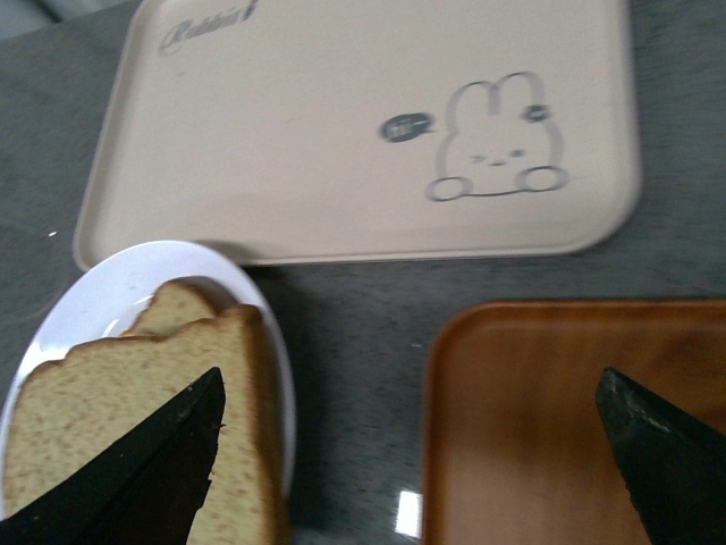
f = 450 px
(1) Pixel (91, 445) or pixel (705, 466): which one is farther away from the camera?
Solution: pixel (91, 445)
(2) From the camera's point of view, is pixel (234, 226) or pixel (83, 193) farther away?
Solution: pixel (83, 193)
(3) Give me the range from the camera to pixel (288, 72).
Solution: 31.8cm
